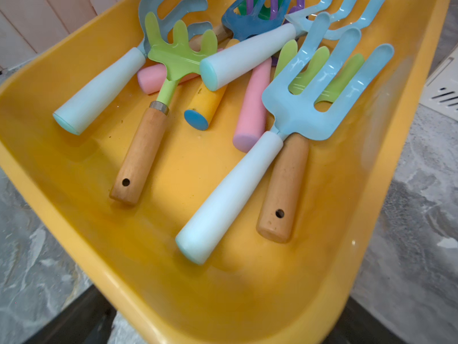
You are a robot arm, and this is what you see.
Looking at the front of a transparency of this image, is the glossy pale blue rake on the right or left of the wooden handles?
a) left
b) right
Answer: b) right
Quick one: tapping the wooden handles to move it farther from the glossy pale blue rake. right or left side, as seen in the image?
a) left
b) right
Answer: b) right
